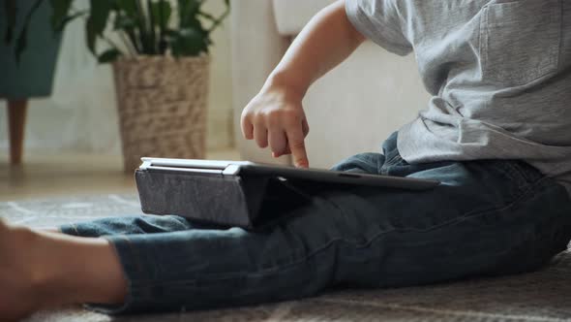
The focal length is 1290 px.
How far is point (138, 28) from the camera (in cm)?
287.7
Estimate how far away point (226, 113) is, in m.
3.864
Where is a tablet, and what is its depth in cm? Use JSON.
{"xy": [281, 172], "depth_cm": 115.5}
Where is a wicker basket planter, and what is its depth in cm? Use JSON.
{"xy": [162, 107], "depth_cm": 280.1}
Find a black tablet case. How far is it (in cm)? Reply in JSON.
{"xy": [219, 197], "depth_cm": 118.2}
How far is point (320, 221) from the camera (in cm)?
118.4
